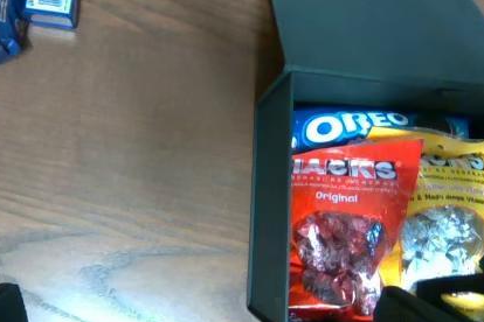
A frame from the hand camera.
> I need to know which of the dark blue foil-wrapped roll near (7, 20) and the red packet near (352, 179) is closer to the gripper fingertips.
red packet
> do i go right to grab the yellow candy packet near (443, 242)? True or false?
true
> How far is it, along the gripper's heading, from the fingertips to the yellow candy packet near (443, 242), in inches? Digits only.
6.6
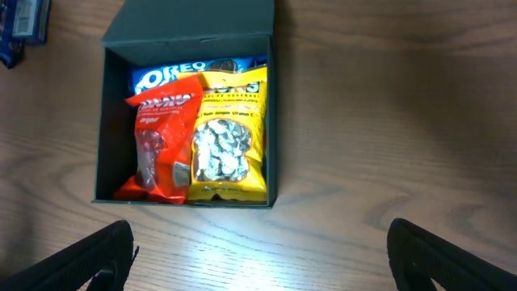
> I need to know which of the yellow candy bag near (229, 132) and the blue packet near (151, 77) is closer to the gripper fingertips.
yellow candy bag
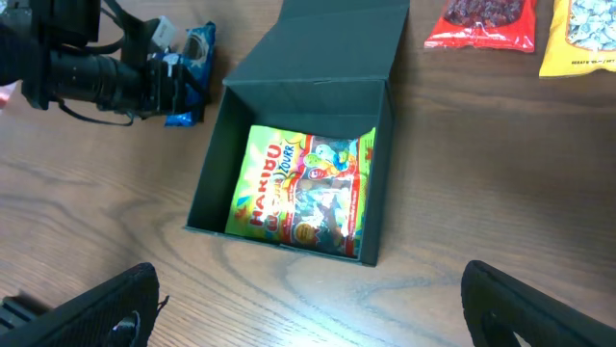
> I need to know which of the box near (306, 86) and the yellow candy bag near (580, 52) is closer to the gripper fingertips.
box
